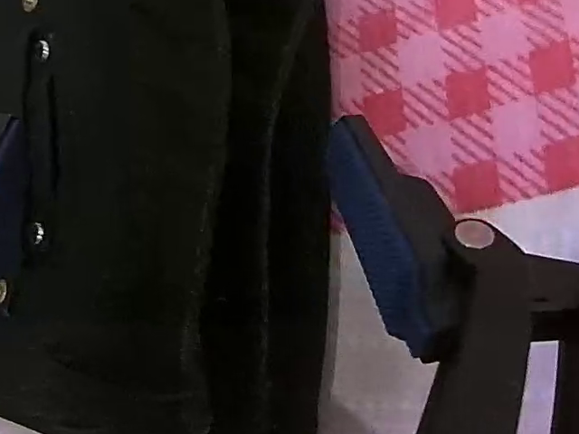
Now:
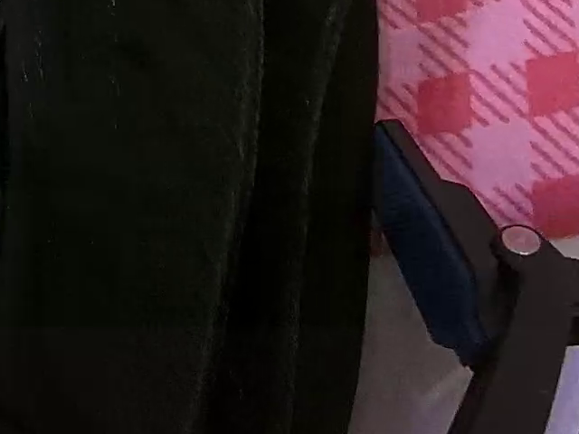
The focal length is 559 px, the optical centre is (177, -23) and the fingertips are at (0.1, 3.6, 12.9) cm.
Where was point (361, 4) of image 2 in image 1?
[312, 43]
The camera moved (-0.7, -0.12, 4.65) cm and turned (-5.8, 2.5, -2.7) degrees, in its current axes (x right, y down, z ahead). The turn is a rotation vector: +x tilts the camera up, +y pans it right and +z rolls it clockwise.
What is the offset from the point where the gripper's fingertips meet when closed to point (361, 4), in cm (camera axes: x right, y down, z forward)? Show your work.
In image 1: (312, 43)
Lens distortion: small
With the camera's turn undone = (312, 43) rotated by (5.8, -2.5, 2.7) degrees = (284, -9)
Parallax in x = 284 - 361 = -77 px
Pixels from centre = 284 - 177 = 107 px
Depth = (focal length * move right - pixels from centre * move ahead) / parallax = (559 * (-0.7) - 107 * 4.65) / (-77) = (-391.3 - 497.55) / (-77) = -888.85 / (-77) = 11.5 cm
Right of the camera = (x - centre x) * depth / focal length = (361 - 177) * 11.5 / 559 = 3.8 cm
Down from the camera = (y - centre y) * depth / focal length = (4 - (-23)) * 11.5 / 559 = 0.6 cm
From the fingertips = (right, down, depth) - fingertips = (3.8, 0.6, 11.5) - (0.1, 3.6, 12.9) = (3.7, -3.0, -1.4) cm
Between the fingers? no
